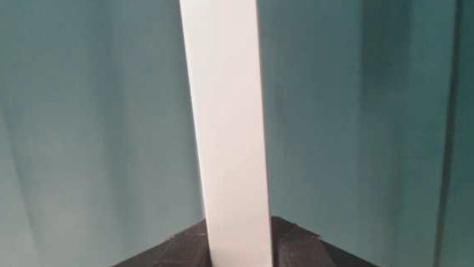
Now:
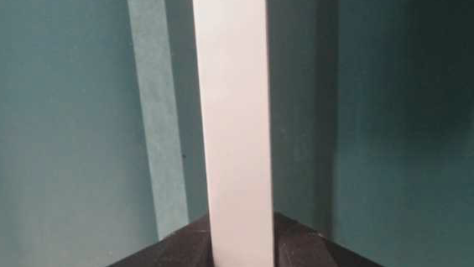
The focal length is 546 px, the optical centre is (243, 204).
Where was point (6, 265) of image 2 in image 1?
[113, 111]
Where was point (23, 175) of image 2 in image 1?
[124, 62]
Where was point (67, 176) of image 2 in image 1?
[146, 62]
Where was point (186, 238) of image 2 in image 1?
on the gripper
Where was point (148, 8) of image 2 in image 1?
out of view
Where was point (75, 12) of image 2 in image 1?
out of view
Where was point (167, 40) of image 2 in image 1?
out of view
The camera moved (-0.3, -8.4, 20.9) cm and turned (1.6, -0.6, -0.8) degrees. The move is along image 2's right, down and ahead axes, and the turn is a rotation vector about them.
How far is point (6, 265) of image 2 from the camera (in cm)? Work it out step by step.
Match in image 1: (113, 111)
Lens distortion: small
Without the rotation = (113, 111) rotated by (-1.6, 0.6, 0.8) degrees = (121, 125)
Disparity in y = 125 - 265 = -140 px
Pixels from centre = 125 - 204 = -79 px
Depth = (focal length * move down - pixels from centre * move ahead) / disparity = (546 * (-8.4) - (-79) * 20.9) / (-140) = (-4586.4 - (-1651.1)) / (-140) = -2935.3 / (-140) = 21.0 cm
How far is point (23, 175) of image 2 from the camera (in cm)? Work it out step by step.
Match in image 1: (124, 62)
Lens distortion: small
Without the rotation = (124, 62) rotated by (-1.6, 0.6, 0.8) degrees = (133, 77)
Disparity in x = 133 - 23 = 110 px
Pixels from centre = 133 - 243 = -110 px
Depth = (focal length * move right - pixels from centre * move ahead) / disparity = (546 * (-0.3) - (-110) * 20.9) / 110 = (-163.8 - (-2299)) / 110 = 2135.2 / 110 = 19.4 cm
